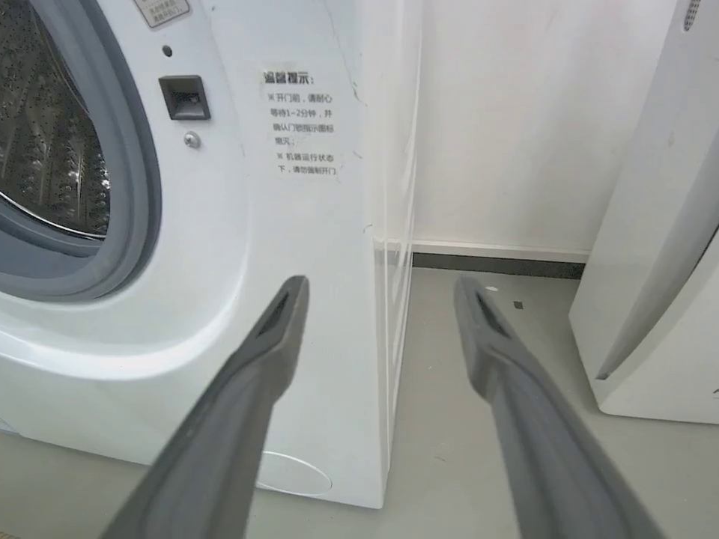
Report the depth value at the spot at x=572, y=109. Round it. Answer: 59 cm
Report the depth value at the spot at x=27, y=372. Round it. Answer: 39 cm
Report the depth value at the spot at x=141, y=120. Round it. Answer: 21 cm
Report the depth value at the spot at x=151, y=416. Round it. Answer: 39 cm
Report the depth value at the spot at x=308, y=246. Round it. Answer: 21 cm
Report the depth value at the spot at x=220, y=194. Round it. Answer: 23 cm
